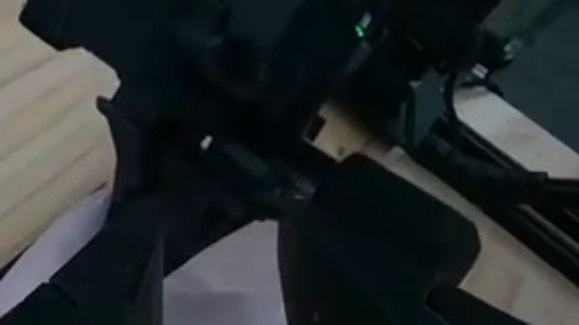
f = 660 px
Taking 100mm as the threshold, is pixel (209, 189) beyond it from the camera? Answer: Yes.
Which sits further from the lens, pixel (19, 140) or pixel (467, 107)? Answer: Pixel (467, 107), by depth.
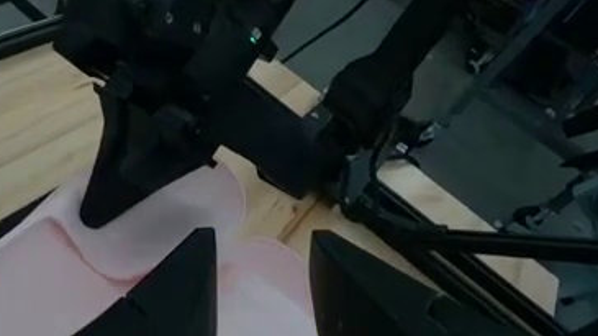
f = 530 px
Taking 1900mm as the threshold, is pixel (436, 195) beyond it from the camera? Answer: No.
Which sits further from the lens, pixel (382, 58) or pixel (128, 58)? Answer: Pixel (382, 58), by depth.
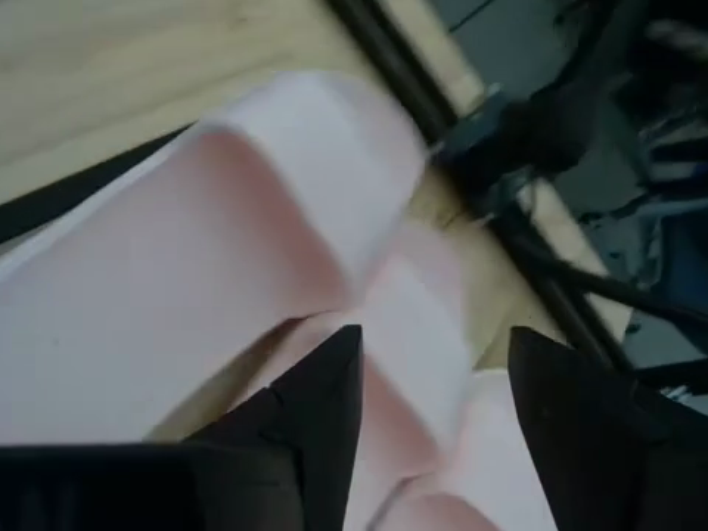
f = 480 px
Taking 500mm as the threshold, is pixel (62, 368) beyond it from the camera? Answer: No.
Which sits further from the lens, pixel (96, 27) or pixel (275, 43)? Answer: Pixel (275, 43), by depth.
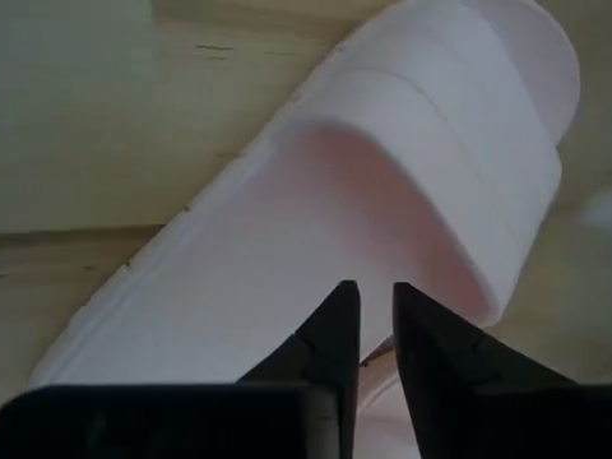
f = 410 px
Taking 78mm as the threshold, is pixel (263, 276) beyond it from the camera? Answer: Yes.
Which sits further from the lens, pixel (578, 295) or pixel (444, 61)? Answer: Pixel (578, 295), by depth.
